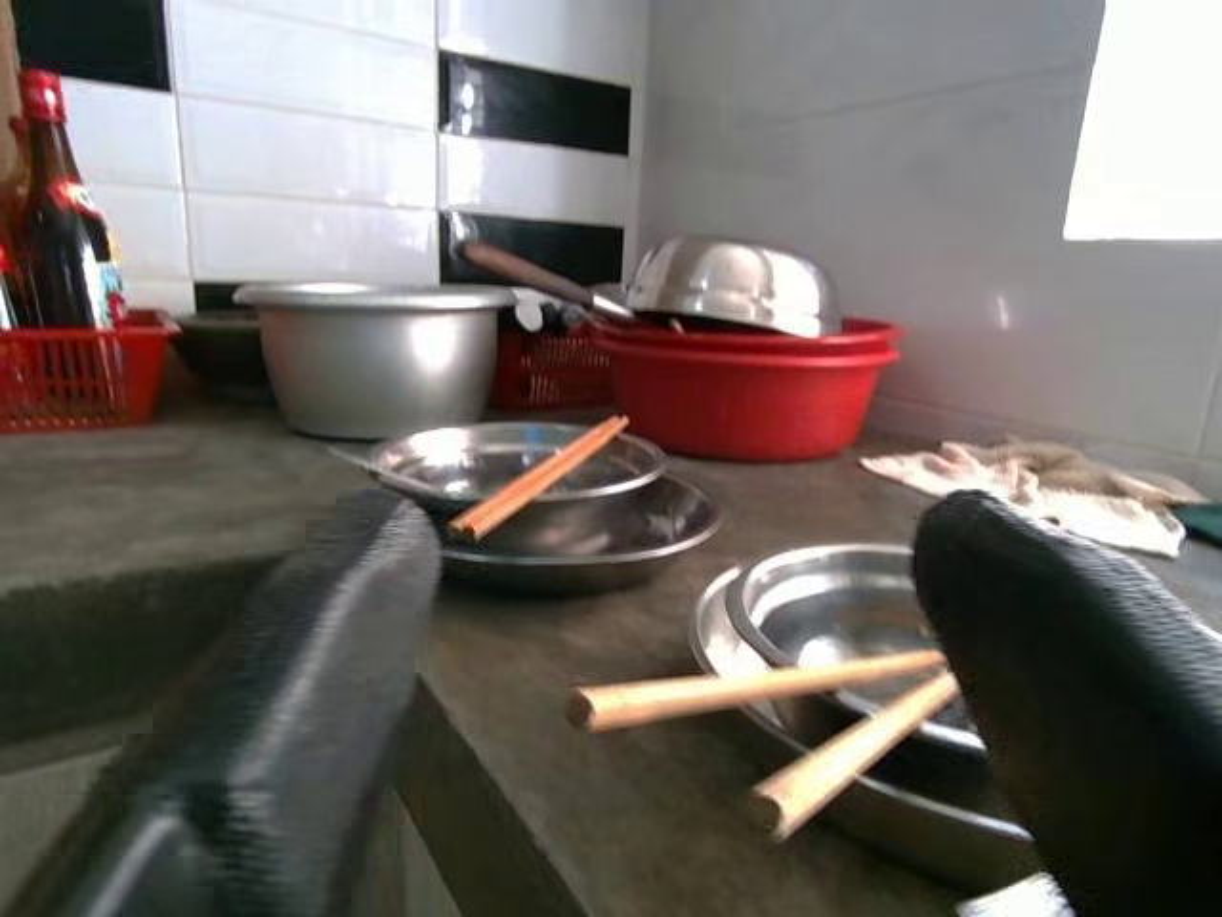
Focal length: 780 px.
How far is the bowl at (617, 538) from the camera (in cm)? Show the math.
True size ≈ 13.9 cm
Endpoints: (459, 580), (718, 513)
Size in pixels = √((718 - 459)² + (580 - 513)²) = 268 px
Distance = focal length · true size / size in pixels = 780 · 13.9 / 268 = 40.5 cm
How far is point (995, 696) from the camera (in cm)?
8.1
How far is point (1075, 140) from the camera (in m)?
0.648
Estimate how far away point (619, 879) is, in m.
0.199
